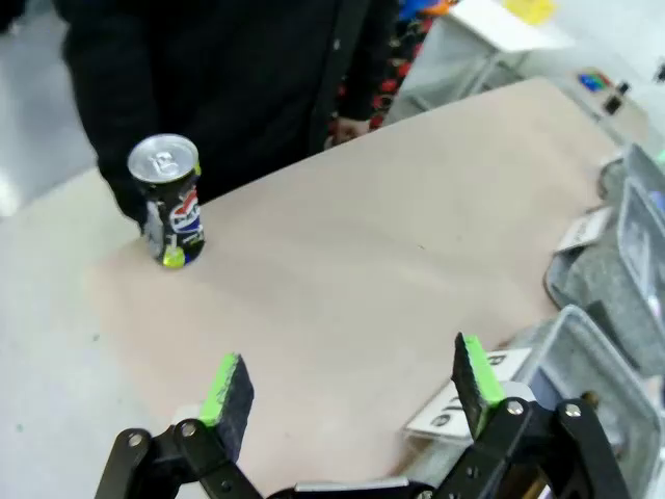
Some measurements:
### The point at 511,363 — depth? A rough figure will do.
295 mm from the camera.

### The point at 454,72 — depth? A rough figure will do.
2179 mm from the camera.

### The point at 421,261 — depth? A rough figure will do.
406 mm from the camera.

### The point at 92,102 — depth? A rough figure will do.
290 mm from the camera.

